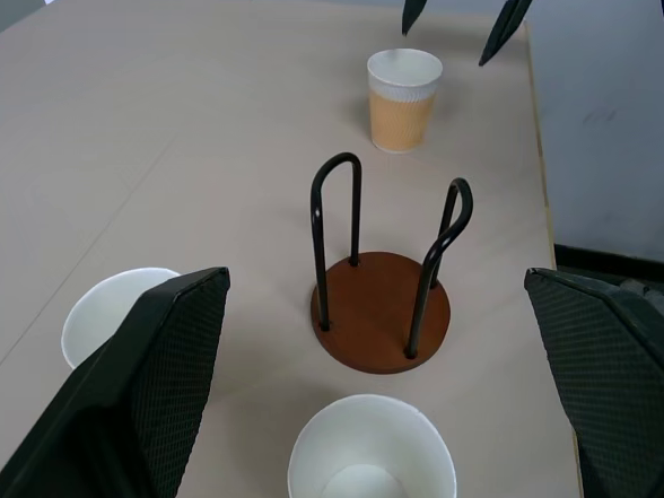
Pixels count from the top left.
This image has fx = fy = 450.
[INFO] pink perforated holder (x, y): pink perforated holder not found
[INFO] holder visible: YES
